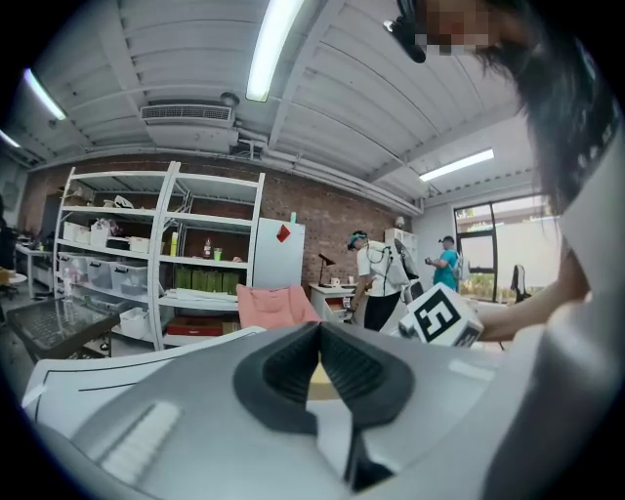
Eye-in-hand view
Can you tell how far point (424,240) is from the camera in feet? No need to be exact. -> 12
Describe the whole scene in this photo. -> A dark gripper is seen close up in a workshop-like room with metal shelves, a brick wall and a white ceiling with strip lights. Someone leans in close on the right, and two other people stand farther back. A reddish-pink chair sits in front of the shelves.
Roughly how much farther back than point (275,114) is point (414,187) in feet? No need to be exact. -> 5
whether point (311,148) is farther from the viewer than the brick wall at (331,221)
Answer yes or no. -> No
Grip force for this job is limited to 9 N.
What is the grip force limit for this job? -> 9 N
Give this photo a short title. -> Gripper's view of a busy workshop
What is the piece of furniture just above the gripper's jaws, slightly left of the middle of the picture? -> A reddish-pink chair
